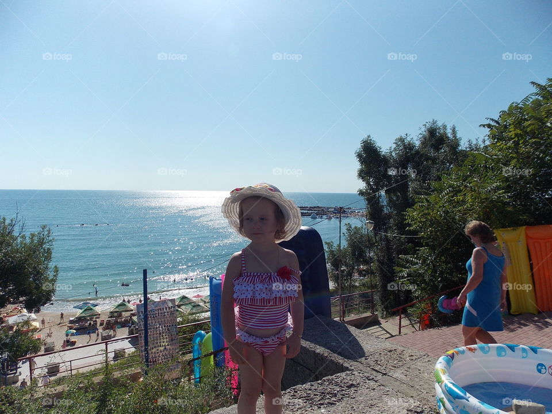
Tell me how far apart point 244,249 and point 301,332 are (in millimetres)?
657

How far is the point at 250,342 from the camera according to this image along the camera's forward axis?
2008mm

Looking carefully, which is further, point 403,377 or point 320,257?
point 320,257

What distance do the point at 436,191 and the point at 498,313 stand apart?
748 centimetres

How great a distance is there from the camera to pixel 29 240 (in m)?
22.4

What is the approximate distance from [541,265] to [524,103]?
407 cm

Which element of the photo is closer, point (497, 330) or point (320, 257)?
point (497, 330)

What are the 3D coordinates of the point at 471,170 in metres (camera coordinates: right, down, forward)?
(5.57, -1.04, 9.22)

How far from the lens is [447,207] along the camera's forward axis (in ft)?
27.9

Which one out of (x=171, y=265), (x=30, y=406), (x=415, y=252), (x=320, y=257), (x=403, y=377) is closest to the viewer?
(x=30, y=406)

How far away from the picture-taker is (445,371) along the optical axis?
2348 millimetres

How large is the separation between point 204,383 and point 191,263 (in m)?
58.5

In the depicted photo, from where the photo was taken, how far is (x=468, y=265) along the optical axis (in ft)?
11.5

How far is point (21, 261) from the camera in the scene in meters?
18.5

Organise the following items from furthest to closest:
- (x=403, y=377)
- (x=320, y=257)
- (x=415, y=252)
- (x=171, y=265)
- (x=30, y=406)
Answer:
(x=171, y=265)
(x=415, y=252)
(x=320, y=257)
(x=403, y=377)
(x=30, y=406)

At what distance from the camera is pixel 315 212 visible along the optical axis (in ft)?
92.9

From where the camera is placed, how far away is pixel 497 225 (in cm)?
705

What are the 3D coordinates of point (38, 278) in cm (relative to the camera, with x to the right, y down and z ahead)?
(-1470, 444, 2006)

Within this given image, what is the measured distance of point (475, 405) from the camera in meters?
1.83

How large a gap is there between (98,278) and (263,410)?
5370 cm

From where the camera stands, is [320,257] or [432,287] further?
[432,287]

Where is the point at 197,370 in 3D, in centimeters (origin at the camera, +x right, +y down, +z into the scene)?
(-160, 332, 659)

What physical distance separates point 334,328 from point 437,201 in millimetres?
5952
